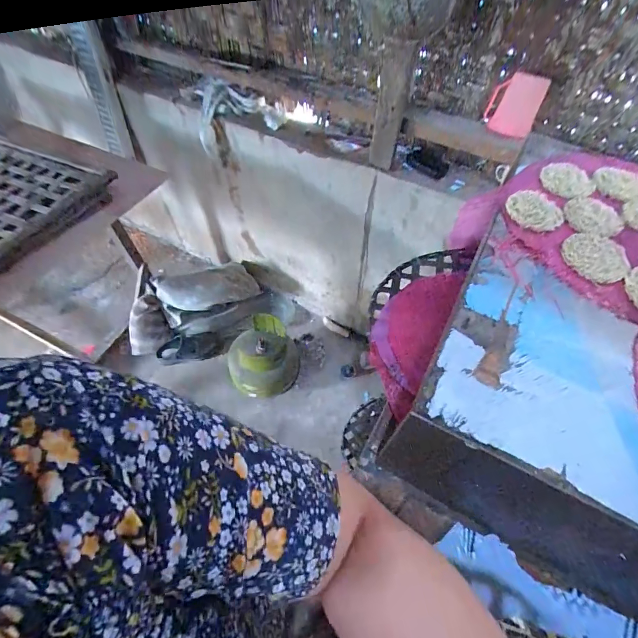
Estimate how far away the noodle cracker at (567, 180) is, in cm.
56.9
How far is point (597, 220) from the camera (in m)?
0.52
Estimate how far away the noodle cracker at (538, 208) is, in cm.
52.3
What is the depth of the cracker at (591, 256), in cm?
48.1
